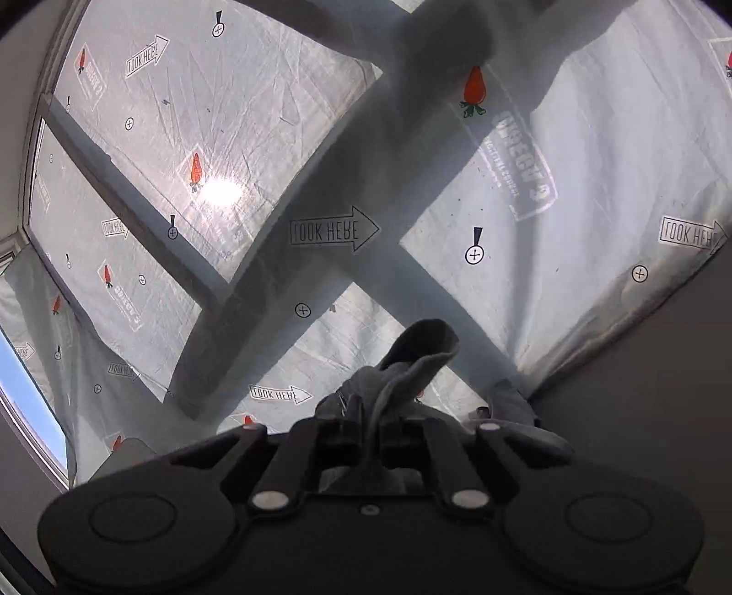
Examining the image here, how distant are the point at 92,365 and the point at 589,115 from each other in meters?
1.337

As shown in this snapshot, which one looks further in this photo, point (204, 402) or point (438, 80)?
point (204, 402)

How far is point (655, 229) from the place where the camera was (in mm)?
367

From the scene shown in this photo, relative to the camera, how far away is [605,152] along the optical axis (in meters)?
0.330

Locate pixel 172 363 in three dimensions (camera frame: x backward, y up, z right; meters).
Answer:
(-0.760, -0.117, -0.516)

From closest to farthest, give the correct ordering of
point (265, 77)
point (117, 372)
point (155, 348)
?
point (265, 77), point (155, 348), point (117, 372)

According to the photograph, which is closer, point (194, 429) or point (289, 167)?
point (289, 167)

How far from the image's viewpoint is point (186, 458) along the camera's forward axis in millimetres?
67

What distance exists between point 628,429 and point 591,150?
35.7 cm

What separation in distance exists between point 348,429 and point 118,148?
80.1 cm

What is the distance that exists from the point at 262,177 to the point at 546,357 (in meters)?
0.532

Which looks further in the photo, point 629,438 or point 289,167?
point 289,167

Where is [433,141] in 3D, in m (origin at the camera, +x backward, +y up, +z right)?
(-0.378, 0.218, 0.073)

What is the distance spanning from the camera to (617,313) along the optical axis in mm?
433

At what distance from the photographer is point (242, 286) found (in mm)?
570

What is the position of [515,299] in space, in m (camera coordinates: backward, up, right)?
(-0.459, 0.027, 0.203)

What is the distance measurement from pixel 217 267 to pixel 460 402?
0.507 meters

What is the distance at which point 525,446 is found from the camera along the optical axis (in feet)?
0.247

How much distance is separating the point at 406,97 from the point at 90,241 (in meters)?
0.853

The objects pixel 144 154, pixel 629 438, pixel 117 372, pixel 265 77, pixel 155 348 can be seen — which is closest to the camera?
pixel 629 438

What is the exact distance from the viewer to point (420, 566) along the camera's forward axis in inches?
1.60

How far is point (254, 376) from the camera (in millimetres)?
685

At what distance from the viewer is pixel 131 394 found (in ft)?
2.742
